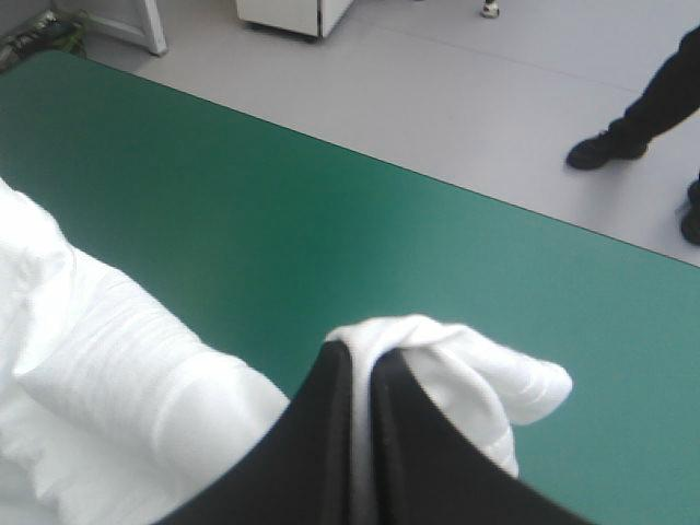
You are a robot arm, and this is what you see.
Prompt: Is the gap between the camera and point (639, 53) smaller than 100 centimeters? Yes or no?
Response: No.

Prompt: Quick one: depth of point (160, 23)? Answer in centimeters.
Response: 217.5 centimeters.

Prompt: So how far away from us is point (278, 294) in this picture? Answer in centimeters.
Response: 59.8 centimeters.

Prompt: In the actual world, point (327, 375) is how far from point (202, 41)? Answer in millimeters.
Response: 2480 millimeters.

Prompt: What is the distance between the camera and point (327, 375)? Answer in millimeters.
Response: 100 millimeters.

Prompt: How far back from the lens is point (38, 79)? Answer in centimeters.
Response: 84.4 centimeters.

